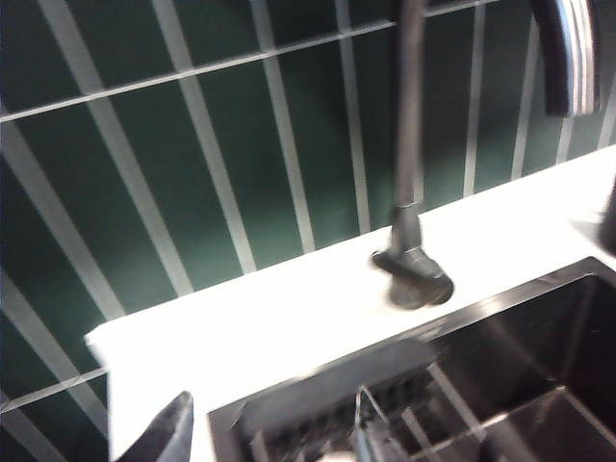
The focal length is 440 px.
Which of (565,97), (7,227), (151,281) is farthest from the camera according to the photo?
(151,281)

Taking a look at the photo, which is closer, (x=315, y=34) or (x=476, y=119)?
(x=315, y=34)

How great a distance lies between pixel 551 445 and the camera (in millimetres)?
569

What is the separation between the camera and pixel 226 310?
20.79 inches

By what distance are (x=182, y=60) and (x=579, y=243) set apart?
0.524 metres

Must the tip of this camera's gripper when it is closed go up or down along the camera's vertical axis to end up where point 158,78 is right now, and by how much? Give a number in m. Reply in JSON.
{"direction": "up", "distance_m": 0.172}

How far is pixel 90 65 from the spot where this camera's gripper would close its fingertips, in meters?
0.360

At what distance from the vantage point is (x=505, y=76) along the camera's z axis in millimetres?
517

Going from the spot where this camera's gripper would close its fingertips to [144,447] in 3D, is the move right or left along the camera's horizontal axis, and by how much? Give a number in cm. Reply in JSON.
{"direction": "left", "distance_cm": 2.1}

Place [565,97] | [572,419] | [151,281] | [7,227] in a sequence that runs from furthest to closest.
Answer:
[572,419] > [151,281] > [7,227] > [565,97]

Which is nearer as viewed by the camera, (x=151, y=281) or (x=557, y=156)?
(x=151, y=281)

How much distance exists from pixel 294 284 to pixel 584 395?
0.420 meters

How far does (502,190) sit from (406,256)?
229mm

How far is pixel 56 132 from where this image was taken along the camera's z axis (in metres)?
0.375

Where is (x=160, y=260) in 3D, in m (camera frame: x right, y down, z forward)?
(-0.169, 0.031, 0.475)

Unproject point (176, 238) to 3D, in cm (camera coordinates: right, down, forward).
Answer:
(-14.9, 0.7, 46.8)

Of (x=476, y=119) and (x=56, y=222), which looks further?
(x=476, y=119)

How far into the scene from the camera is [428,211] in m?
0.585

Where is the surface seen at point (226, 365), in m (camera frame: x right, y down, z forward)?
(-0.101, 0.150, 0.493)

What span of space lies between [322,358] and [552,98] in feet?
1.171

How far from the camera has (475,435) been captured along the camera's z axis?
15.82 inches

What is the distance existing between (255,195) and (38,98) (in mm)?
211

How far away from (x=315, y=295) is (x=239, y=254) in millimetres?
115

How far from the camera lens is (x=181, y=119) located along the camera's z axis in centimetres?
40.7

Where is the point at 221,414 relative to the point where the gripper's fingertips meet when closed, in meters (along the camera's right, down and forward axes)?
(-0.085, 0.145, 0.344)

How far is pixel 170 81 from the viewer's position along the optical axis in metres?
0.387

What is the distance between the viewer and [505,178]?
603mm
